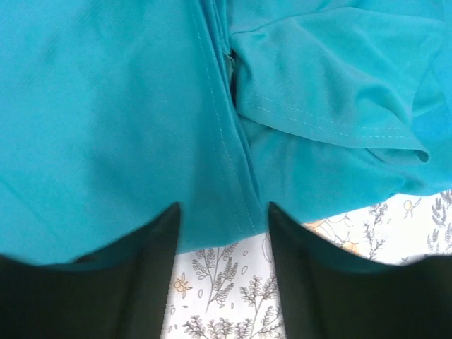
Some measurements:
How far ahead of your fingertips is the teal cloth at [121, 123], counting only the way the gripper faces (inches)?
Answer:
Around 2.2 inches forward.
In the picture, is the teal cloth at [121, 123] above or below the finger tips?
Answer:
The teal cloth at [121, 123] appears above the finger tips in the picture.
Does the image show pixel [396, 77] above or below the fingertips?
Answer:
Pixel [396, 77] appears above the fingertips in the image.
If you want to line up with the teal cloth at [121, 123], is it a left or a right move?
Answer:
I'm going with left.
